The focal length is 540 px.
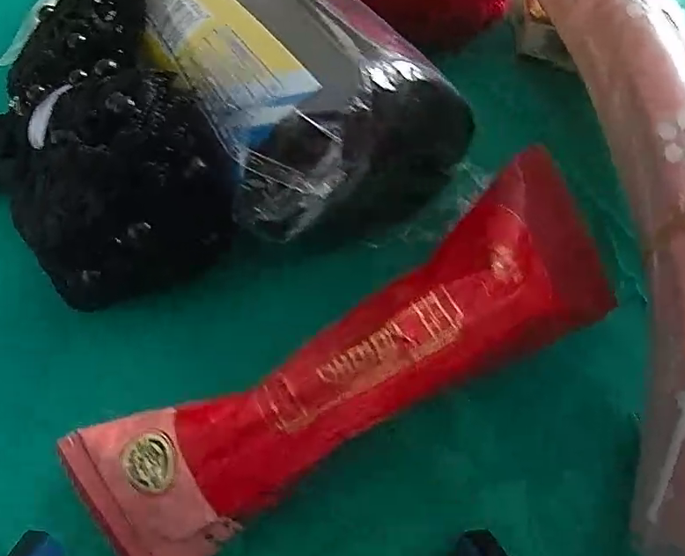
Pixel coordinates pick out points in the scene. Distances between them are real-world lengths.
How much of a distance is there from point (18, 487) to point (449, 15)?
19.4 centimetres

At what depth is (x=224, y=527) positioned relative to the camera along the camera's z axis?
103mm

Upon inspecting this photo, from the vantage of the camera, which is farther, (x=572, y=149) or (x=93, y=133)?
(x=572, y=149)

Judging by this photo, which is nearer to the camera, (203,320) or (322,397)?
(322,397)

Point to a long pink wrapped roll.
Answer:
(678, 209)

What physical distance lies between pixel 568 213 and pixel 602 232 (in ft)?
0.135

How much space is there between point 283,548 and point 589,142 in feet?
0.512

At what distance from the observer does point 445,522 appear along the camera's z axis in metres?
0.117

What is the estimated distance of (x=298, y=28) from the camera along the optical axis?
11.4 cm

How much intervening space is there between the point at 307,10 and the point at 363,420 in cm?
9.3

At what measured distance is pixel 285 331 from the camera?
13.8 cm

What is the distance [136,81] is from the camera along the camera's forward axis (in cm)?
11.9

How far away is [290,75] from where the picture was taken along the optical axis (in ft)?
0.362

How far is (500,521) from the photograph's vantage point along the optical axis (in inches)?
4.59

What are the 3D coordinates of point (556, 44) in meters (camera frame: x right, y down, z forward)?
(0.078, -0.086, 0.172)

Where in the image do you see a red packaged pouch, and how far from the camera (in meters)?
(352, 368), 0.107 meters

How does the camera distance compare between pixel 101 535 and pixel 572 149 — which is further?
pixel 572 149

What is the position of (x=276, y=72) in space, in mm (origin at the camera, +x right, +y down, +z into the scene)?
(-13, -45, 112)

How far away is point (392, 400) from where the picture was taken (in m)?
0.108
